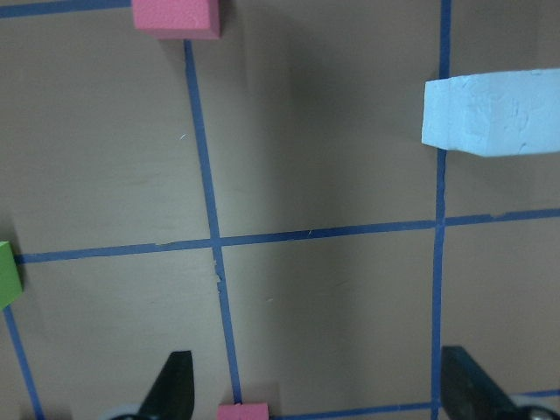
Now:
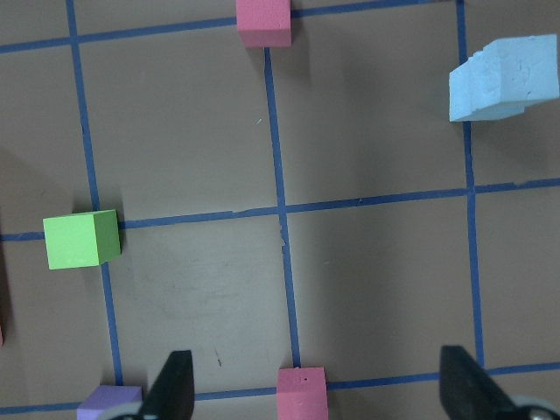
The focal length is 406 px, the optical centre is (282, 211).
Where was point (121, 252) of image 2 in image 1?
[22, 289]
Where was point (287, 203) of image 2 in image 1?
[222, 235]
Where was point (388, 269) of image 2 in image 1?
[340, 307]
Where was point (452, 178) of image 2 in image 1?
[420, 208]
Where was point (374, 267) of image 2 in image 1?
[323, 305]
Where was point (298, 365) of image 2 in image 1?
[240, 401]
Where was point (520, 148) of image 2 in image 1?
[502, 174]
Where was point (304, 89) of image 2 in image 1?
[241, 96]
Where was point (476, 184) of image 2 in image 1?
[447, 215]
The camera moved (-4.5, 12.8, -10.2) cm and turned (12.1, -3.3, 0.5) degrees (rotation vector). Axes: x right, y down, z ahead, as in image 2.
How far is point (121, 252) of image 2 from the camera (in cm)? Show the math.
Match in image 1: (22, 289)
Lens distortion: small
Corrected for the turn = (22, 289) rotated by (-12.1, 3.3, -0.5) degrees = (39, 381)
Parallax in y = 381 − 252 = 129 px
Pixels from centre = 381 − 211 = 170 px
Depth = (focal length × move down − pixels from centre × move ahead) ÷ parallax = (406 × 12.8 − 170 × (-10.2)) ÷ 129 = (5196.8 − (-1734)) ÷ 129 = 6930.8 ÷ 129 = 53.7 cm
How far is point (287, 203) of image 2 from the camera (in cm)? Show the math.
Match in image 1: (222, 235)
Lens distortion: small
Corrected for the turn = (222, 235) rotated by (-12.1, 3.3, -0.5) degrees = (245, 323)
Parallax in y = 323 − 203 = 120 px
Pixels from centre = 323 − 211 = 112 px
Depth = (focal length × move down − pixels from centre × move ahead) ÷ parallax = (406 × 12.8 − 112 × (-10.2)) ÷ 120 = (5196.8 − (-1142.4)) ÷ 120 = 6339.2 ÷ 120 = 52.8 cm
